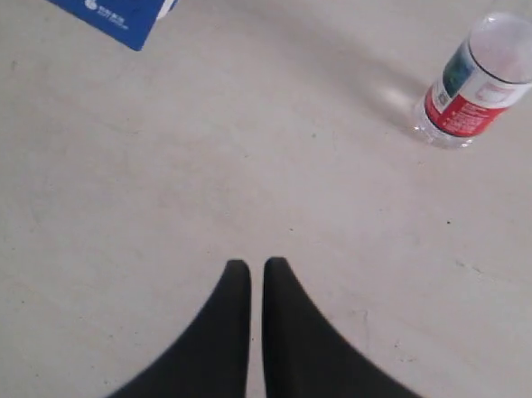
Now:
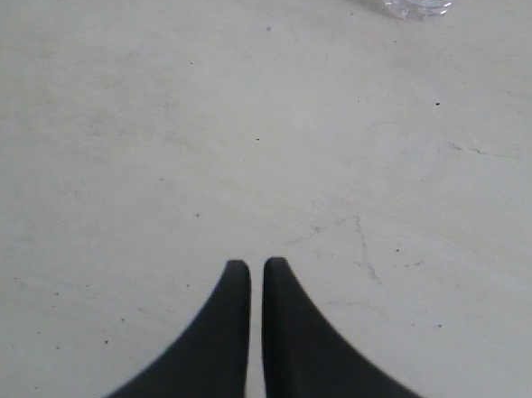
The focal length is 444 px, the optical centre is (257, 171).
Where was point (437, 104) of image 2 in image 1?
[448, 222]
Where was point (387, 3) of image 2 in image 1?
[417, 128]
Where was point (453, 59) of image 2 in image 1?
[468, 184]
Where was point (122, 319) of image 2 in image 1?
hidden
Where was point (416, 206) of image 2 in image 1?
[418, 310]
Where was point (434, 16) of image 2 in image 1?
[457, 148]
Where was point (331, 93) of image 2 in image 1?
[359, 199]
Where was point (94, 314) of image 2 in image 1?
[139, 358]
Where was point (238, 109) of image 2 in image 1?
[278, 201]
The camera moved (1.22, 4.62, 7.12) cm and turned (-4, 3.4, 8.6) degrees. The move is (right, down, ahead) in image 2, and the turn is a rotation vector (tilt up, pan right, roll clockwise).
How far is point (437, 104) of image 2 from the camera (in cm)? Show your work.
In image 1: (448, 222)
Lens distortion: small
Corrected for the turn = (448, 222) rotated by (4, -3.4, -8.6) degrees = (420, 164)
Disparity in y = 164 - 104 = 60 px
Pixels from centre = 164 - 171 = -7 px
Depth = (focal length * move down - pixels from centre * move ahead) / disparity = (444 * 4.62 - (-7) * 7.12) / 60 = (2051.28 - (-49.84)) / 60 = 2101.12 / 60 = 35.0 cm
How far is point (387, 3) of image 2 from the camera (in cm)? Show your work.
In image 1: (417, 128)
Lens distortion: small
Corrected for the turn = (417, 128) rotated by (4, -3.4, -8.6) degrees = (379, 76)
Disparity in y = 76 - 3 = 73 px
Pixels from centre = 76 - 171 = -95 px
Depth = (focal length * move down - pixels from centre * move ahead) / disparity = (444 * 4.62 - (-95) * 7.12) / 73 = (2051.28 - (-676.4)) / 73 = 2727.68 / 73 = 37.4 cm
